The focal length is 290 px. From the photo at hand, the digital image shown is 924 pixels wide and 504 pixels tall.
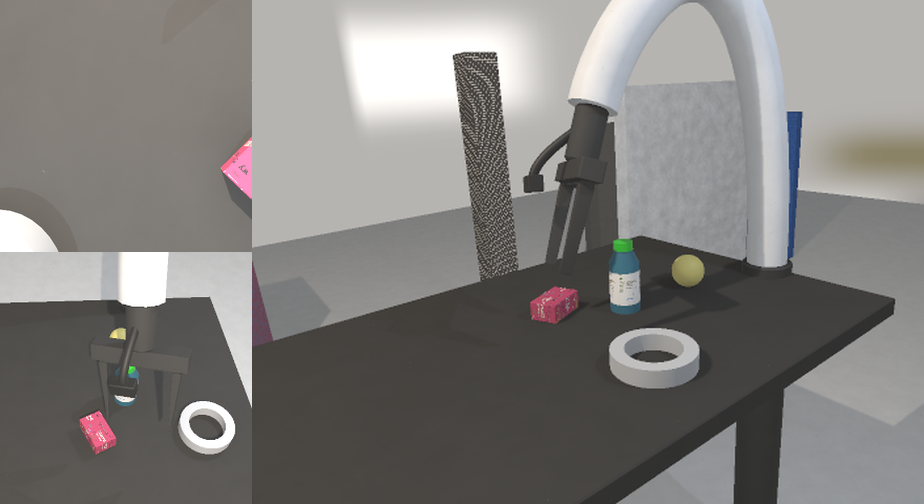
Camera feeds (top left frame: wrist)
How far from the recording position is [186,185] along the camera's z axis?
201 millimetres

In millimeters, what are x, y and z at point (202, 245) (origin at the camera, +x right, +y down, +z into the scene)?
(52, 82, 196)

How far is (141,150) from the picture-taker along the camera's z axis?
210 mm

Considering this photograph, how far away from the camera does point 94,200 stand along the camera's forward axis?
0.218 m

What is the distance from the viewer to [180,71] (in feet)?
0.676

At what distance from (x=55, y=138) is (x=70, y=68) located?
0.182 ft

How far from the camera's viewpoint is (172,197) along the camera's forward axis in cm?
20.3

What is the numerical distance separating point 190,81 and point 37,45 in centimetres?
12.4

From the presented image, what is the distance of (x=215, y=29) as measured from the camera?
201mm

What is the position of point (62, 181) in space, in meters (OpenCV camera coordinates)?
(-0.048, 0.042, 0.225)

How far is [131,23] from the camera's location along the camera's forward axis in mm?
217

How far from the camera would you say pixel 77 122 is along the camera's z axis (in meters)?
0.224

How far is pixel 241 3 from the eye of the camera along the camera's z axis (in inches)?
7.77

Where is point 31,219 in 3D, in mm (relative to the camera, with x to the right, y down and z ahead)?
(-72, 72, 230)
